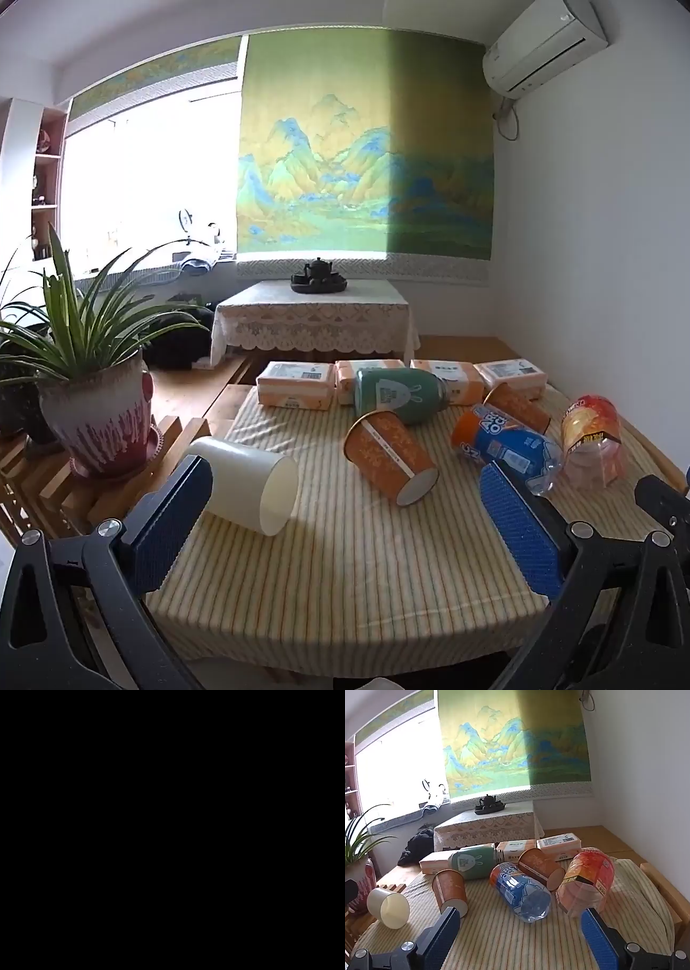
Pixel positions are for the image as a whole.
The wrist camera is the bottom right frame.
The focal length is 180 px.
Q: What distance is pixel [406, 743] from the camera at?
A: It's 2.2 m away.
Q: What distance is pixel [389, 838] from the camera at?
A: It's 2.0 m away.
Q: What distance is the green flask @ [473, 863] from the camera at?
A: It's 0.4 m away.
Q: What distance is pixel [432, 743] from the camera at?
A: It's 2.2 m away.
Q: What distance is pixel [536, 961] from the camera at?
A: It's 0.2 m away.
